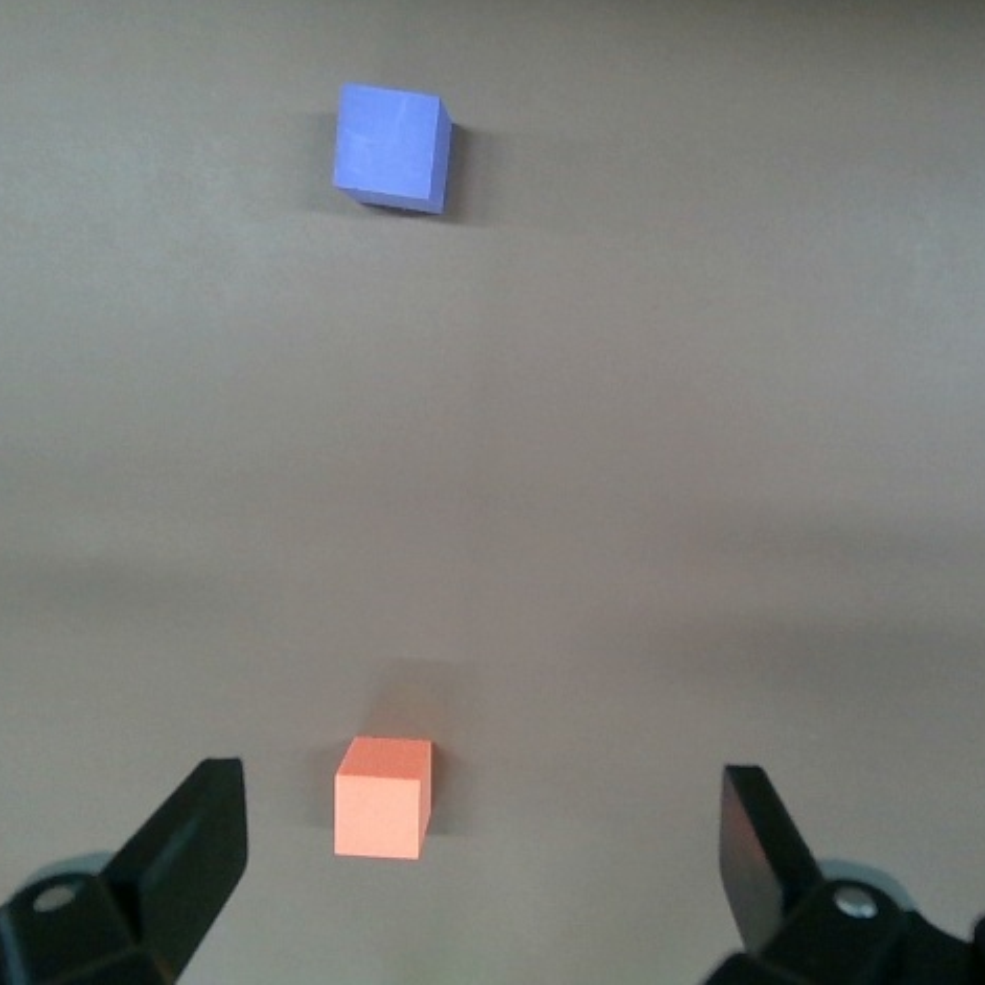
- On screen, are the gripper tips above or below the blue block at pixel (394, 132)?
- The gripper tips appear below the blue block at pixel (394, 132) in the 2D image.
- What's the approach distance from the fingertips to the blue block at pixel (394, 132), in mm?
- 353 mm forward.
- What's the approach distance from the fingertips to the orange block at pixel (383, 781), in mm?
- 390 mm forward.
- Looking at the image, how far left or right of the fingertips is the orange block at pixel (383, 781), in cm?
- About 10.0 cm to the left, I think.
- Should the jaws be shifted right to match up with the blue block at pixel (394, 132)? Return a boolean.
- False
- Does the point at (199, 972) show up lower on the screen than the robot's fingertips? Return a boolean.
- True.
